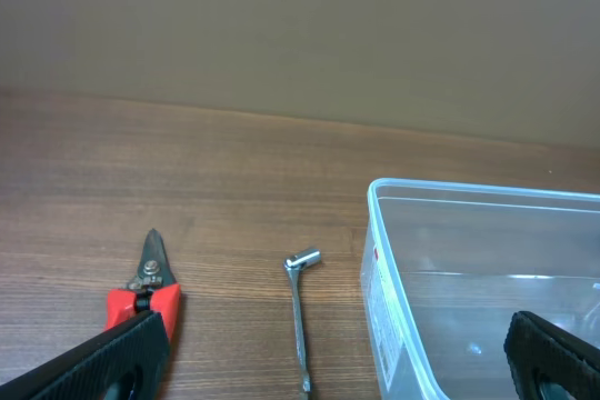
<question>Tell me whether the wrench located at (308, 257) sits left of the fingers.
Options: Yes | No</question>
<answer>Yes</answer>
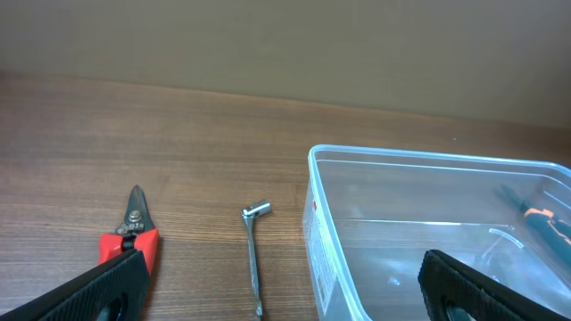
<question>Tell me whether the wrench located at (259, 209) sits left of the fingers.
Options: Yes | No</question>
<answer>Yes</answer>
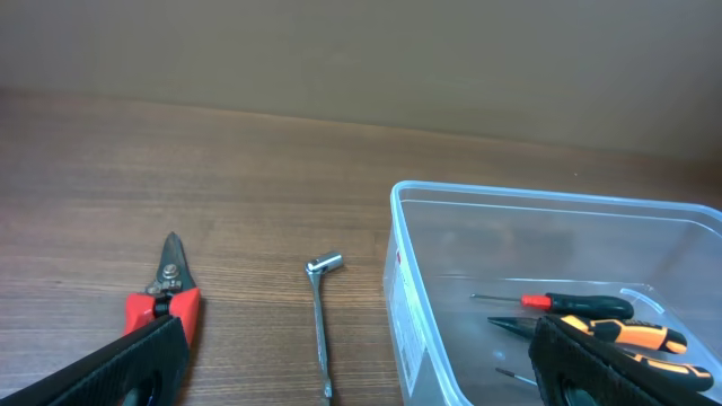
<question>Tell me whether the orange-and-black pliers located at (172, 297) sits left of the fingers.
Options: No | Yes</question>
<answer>Yes</answer>
